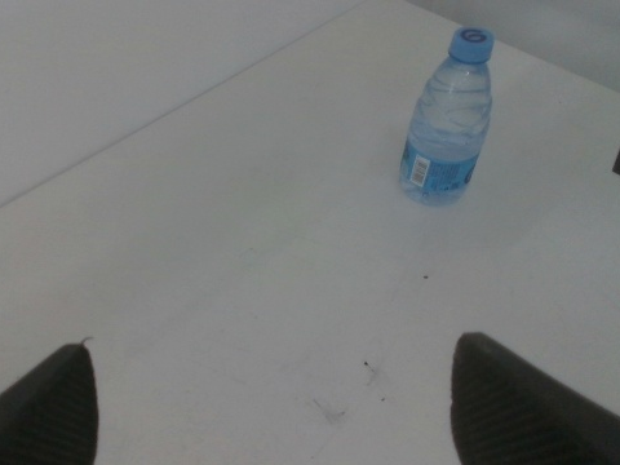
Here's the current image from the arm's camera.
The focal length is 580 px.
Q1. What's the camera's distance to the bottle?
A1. Depth: 49.1 centimetres.

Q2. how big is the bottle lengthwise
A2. I'd put the bottle at 16.5 centimetres.

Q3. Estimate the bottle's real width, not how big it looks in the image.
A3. Approximately 6.4 centimetres.

